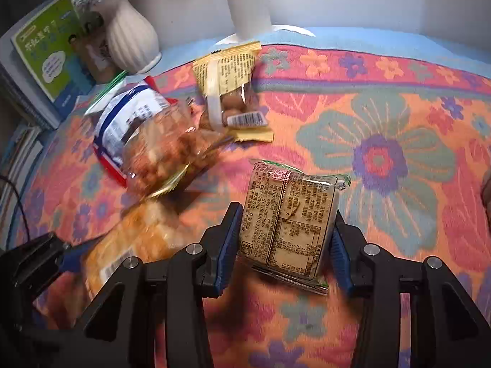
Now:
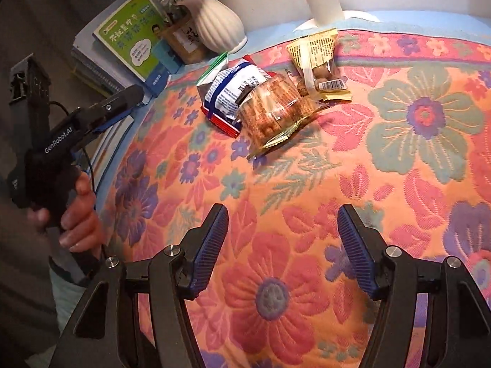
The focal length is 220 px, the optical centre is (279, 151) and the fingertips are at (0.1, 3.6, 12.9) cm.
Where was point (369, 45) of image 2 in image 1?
[301, 64]
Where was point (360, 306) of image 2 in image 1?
out of view
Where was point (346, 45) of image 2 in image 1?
[271, 64]
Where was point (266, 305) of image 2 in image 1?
out of view
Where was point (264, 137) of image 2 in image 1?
[144, 186]
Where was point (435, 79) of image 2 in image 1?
[388, 110]
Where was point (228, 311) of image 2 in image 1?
out of view
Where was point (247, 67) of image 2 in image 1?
[142, 92]
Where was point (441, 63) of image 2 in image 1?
[395, 88]
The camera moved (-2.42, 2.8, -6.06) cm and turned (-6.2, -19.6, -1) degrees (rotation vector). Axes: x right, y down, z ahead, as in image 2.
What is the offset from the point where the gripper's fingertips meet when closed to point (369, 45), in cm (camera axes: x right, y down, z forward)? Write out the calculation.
Same point in image 1: (301, 64)
Lens distortion: too large to triangulate
Depth ≈ 22.6 cm
Right of the camera ≈ 10.8 cm
Down from the camera ≈ -12.8 cm
From the fingertips = (right, down, depth) - fingertips = (10.8, -12.8, 22.6) - (0.1, 3.6, 12.9) = (10.7, -16.4, 9.7) cm
Is that point where the fingertips would close? no
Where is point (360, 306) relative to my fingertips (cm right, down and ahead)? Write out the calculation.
Same point in image 1: out of view, so can't triangulate
Depth ≈ 11.9 cm
Right of the camera ≈ 5.8 cm
Down from the camera ≈ 11.1 cm
From the fingertips = (right, down, depth) - fingertips = (5.8, 11.1, 11.9) - (0.1, 3.6, 12.9) = (5.7, 7.5, -1.0) cm
Is that point where the fingertips would close? no
